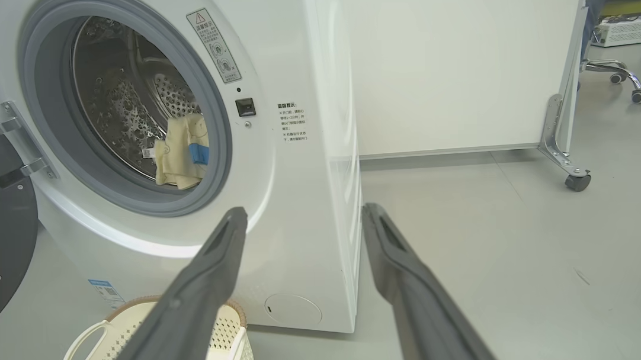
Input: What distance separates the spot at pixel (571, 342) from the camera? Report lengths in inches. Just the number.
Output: 20.2
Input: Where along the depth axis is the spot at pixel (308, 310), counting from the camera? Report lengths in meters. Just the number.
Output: 0.526
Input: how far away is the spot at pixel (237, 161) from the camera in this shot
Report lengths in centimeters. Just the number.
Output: 40.7
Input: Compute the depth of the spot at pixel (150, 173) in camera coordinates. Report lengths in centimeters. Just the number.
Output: 56.0
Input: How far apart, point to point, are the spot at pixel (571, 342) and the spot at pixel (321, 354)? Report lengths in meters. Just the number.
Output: 0.439
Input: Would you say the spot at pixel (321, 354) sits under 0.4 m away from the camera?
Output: no
